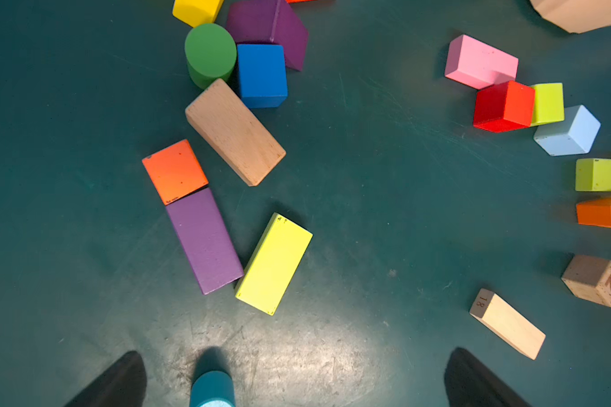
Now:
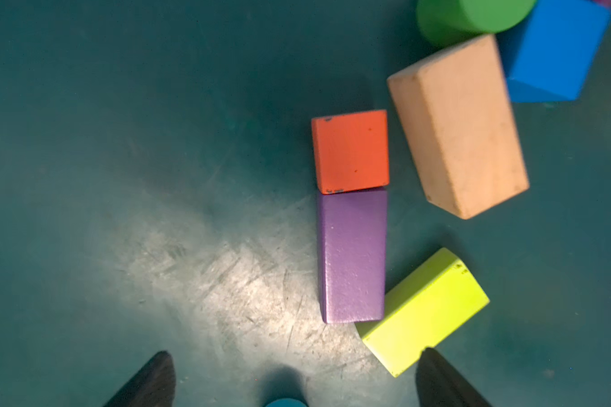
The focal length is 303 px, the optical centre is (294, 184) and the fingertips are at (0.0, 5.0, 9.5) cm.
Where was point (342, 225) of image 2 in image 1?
[187, 221]
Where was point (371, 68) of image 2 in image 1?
[174, 117]
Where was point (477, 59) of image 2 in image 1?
[218, 93]
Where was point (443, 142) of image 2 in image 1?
[219, 144]
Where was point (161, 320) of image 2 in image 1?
[85, 348]
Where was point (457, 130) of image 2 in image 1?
[224, 135]
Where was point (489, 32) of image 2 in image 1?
[217, 77]
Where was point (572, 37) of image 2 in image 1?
[266, 65]
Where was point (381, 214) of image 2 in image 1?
[211, 204]
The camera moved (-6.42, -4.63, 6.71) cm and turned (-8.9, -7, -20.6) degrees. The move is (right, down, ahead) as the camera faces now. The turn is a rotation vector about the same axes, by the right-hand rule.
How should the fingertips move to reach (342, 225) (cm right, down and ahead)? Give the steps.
In image 1: (187, 221)
Lens distortion: small
Corrected for the turn = (187, 221) rotated by (8.9, 7, 20.6) degrees = (229, 142)
Parallax in x = 229 − 342 = -113 px
Pixels from centre = 229 − 294 = -65 px
Depth = (focal length × move right − pixels from centre × move ahead) ÷ parallax = (303 × (-6.42) − (-65) × 6.71) ÷ (-113) = (-1945.26 − (-436.15)) ÷ (-113) = -1509.11 ÷ (-113) = 13.4 cm
Right of the camera = (x − centre x) × depth ÷ focal length = (342 − 294) × 13.4 ÷ 303 = 2.1 cm
Down from the camera = (y − centre y) × depth ÷ focal length = (225 − 184) × 13.4 ÷ 303 = 1.8 cm
From the fingertips = (right, down, depth) − fingertips = (2.1, 1.8, 13.4) − (0.0, 5.0, 9.5) = (2.1, -3.2, 3.9) cm
Would the fingertips close on that exact spot? no
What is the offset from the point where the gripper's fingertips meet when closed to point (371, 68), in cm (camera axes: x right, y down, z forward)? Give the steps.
In image 1: (174, 117)
Lens distortion: small
Corrected for the turn = (174, 117) rotated by (8.9, 7, 20.6) degrees = (249, 37)
Parallax in x = 249 − 371 = -122 px
Pixels from centre = 249 − 294 = -45 px
Depth = (focal length × move right − pixels from centre × move ahead) ÷ parallax = (303 × (-6.42) − (-45) × 6.71) ÷ (-122) = (-1945.26 − (-301.95)) ÷ (-122) = -1643.31 ÷ (-122) = 13.5 cm
Right of the camera ≈ 3.4 cm
Down from the camera ≈ -4.9 cm
From the fingertips = (right, down, depth) − fingertips = (3.4, -4.9, 13.5) − (0.0, 5.0, 9.5) = (3.4, -9.9, 4.0) cm
Would the fingertips close on that exact spot? no
